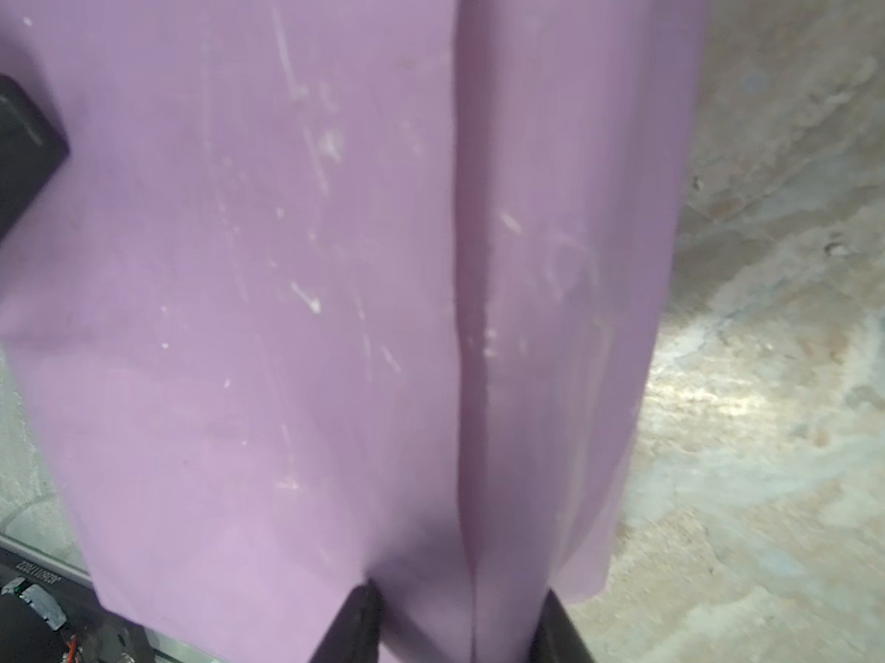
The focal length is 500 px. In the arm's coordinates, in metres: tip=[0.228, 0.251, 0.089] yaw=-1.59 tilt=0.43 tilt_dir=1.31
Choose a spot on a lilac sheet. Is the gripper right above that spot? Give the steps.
Lilac sheet: pixel (451, 44)
Where the gripper would land: (446, 615)
Error right in the image ≈ 0.005 m
Error up in the image ≈ 0.087 m
Image right, in the arm's axes = (cos(yaw), sin(yaw)) = (cos(-1.59), sin(-1.59)) = (-0.019, -1.000)
Image up, in the arm's axes = (-sin(yaw), cos(yaw)) = (1.000, -0.019)
Move = error right · image right + error up · image up = 0.005 · (-0.019, -1.000) + 0.087 · (1.000, -0.019) = (0.087, -0.007) m
New position = tip + move = (0.228, 0.251) + (0.087, -0.007) = (0.315, 0.244) m
Length of the move = √(0.087² + (-0.007)²) = 0.087 m
Lined up (within 0.02 m)? 0.087 ≥ 0.02, so no
